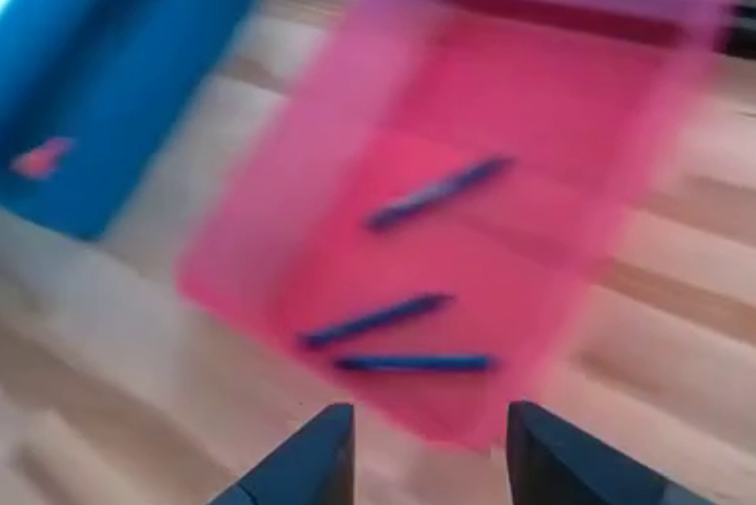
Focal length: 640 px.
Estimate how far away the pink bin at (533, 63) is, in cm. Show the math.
Real span: about 18.8 cm
Edge pixels: (322, 51), (618, 231)
Span in the image = sqrt((618 - 322)^2 + (231 - 51)^2) = 346 px
Depth = focal length * real span / span in the image = 640 * 18.8 / 346 = 34.8 cm
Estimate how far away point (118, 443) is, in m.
0.394
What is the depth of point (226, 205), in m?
0.342
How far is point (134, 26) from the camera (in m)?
0.553
